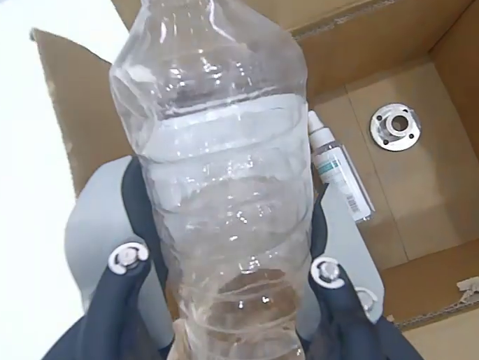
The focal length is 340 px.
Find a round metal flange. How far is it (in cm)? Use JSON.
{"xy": [394, 129], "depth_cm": 39.1}
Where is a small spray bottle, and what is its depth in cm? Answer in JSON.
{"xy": [338, 169], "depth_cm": 38.2}
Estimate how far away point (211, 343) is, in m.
0.129
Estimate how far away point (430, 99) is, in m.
0.393
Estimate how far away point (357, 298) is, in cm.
8.8
